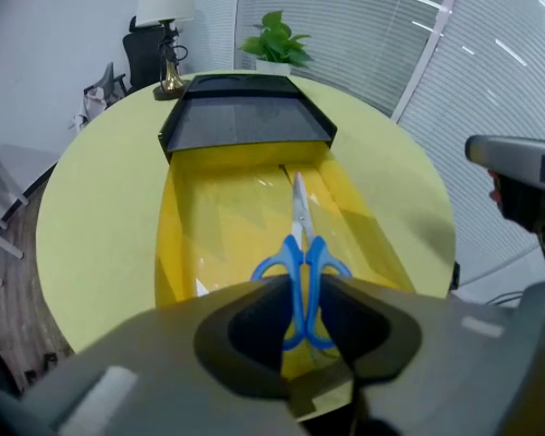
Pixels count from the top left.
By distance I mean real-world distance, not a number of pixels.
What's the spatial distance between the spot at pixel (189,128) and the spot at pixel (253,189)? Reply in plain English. Looks like 11.2 centimeters.
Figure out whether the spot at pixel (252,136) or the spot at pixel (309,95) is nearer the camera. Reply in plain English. That would be the spot at pixel (252,136).
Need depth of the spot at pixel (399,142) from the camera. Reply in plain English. Close to 34.6 centimeters.
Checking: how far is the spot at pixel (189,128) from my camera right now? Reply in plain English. The camera is 17.8 centimeters from the spot at pixel (189,128).
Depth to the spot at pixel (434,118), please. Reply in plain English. Around 38.7 centimeters.
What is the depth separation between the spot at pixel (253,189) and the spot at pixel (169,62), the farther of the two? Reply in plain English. I'd say 9.6 centimeters.
